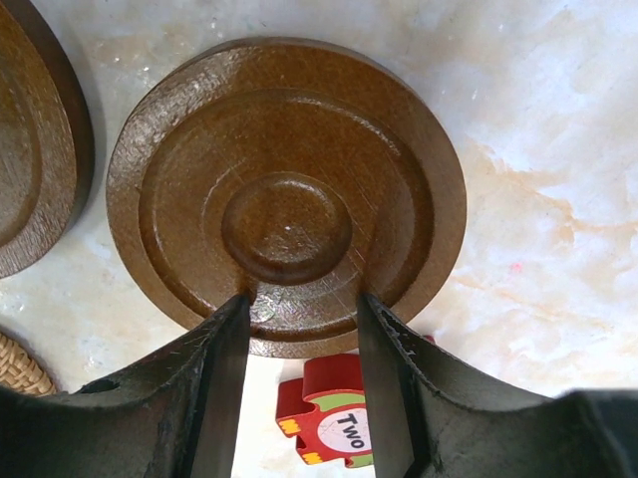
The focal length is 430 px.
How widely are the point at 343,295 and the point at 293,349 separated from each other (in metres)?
0.031

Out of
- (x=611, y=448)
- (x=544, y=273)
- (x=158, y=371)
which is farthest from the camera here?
(x=544, y=273)

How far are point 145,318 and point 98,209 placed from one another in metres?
0.049

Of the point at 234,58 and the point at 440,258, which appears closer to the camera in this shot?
the point at 234,58

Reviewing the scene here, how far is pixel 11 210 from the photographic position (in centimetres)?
12.9

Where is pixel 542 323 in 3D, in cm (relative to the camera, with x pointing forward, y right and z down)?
(16.8, 8.8, 3.3)

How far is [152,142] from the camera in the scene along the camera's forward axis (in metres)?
0.121

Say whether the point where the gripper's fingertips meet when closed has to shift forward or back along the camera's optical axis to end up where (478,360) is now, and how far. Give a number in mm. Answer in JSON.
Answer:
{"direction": "forward", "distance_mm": 31}

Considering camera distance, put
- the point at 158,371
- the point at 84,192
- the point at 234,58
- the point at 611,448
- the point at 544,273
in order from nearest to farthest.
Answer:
the point at 611,448, the point at 158,371, the point at 234,58, the point at 84,192, the point at 544,273

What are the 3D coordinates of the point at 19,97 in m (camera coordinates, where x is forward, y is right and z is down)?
(0.111, -0.079, -0.037)

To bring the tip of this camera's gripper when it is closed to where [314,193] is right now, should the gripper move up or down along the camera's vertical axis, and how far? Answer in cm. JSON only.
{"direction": "up", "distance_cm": 3.5}

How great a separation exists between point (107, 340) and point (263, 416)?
7.8 centimetres

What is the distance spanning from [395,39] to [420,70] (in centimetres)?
1.1

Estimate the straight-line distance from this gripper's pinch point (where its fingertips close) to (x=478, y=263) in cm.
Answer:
6.4

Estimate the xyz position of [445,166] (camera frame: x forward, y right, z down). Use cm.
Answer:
(12.6, 3.7, -2.1)

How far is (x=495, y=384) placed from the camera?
0.075 m

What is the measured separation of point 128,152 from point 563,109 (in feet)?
0.411

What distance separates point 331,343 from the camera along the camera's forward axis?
0.161m

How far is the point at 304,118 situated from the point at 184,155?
3.7 centimetres

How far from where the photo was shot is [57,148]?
0.390ft

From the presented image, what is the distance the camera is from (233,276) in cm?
14.6

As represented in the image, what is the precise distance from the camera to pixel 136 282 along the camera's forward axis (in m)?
0.144

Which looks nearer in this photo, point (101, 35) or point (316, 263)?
point (101, 35)

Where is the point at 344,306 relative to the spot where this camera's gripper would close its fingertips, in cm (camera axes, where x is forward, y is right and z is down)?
(0.4, 1.5, 0.2)

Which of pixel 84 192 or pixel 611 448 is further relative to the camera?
pixel 84 192

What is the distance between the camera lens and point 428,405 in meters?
0.063

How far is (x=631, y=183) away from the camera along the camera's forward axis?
13.6 cm
